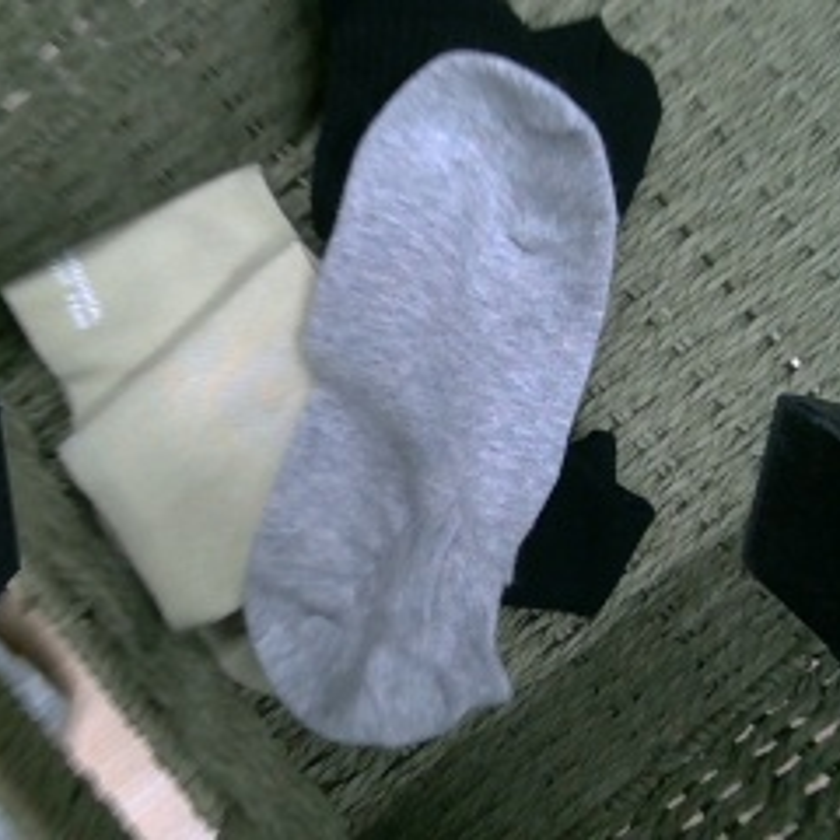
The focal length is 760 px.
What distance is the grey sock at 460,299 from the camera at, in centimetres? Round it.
Close to 18 centimetres.

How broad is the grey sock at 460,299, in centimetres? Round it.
About 6 centimetres across.

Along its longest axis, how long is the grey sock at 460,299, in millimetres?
It's 155 millimetres long.

